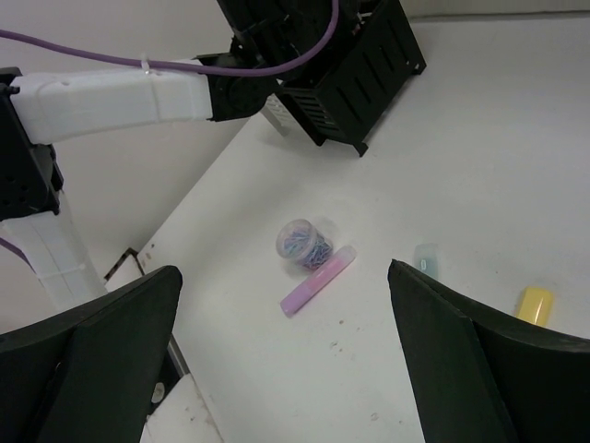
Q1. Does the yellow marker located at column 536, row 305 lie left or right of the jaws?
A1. Right for the yellow marker located at column 536, row 305.

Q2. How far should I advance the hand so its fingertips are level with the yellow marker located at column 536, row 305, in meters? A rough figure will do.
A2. 0.06 m in the pointing direction.

